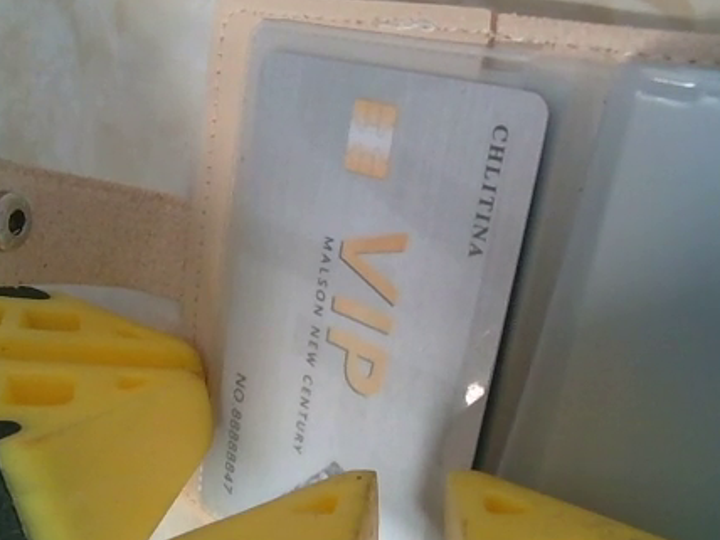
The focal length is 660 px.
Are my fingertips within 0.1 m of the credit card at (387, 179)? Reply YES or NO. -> YES
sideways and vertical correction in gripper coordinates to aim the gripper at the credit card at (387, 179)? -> 0.004 m left, 0.037 m up
